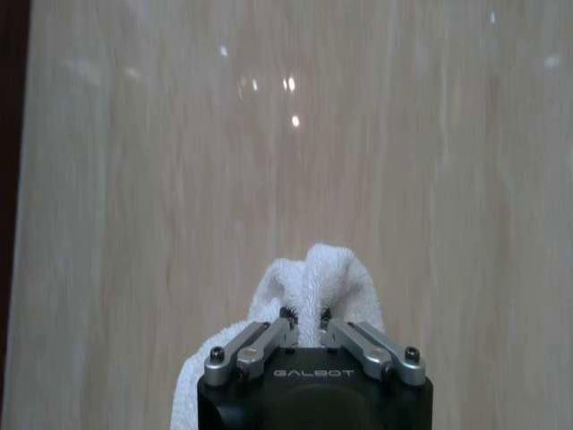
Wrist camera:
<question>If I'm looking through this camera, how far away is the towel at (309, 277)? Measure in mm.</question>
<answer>184</answer>
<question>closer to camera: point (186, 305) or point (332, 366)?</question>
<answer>point (332, 366)</answer>
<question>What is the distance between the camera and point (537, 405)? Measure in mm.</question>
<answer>220</answer>
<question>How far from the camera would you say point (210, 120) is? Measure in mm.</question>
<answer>244</answer>
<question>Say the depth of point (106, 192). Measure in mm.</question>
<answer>253</answer>
